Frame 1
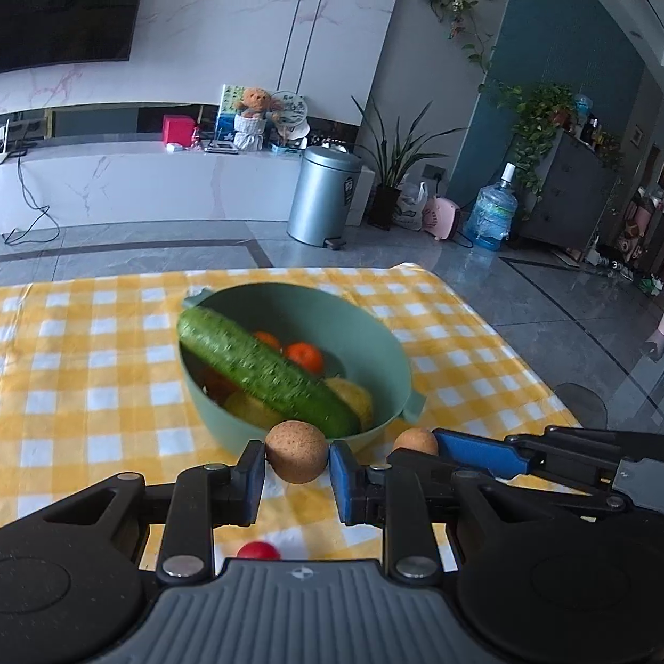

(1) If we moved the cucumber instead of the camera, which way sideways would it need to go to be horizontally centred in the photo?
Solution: Right
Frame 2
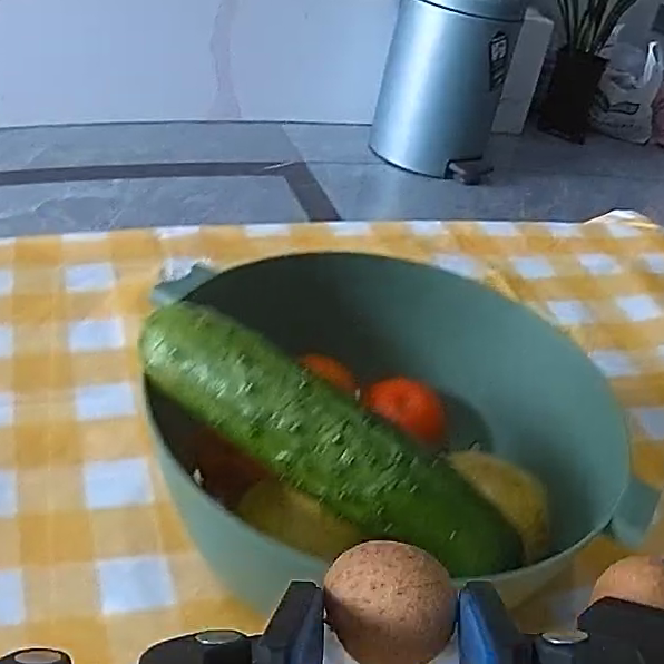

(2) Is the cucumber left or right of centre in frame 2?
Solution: Left
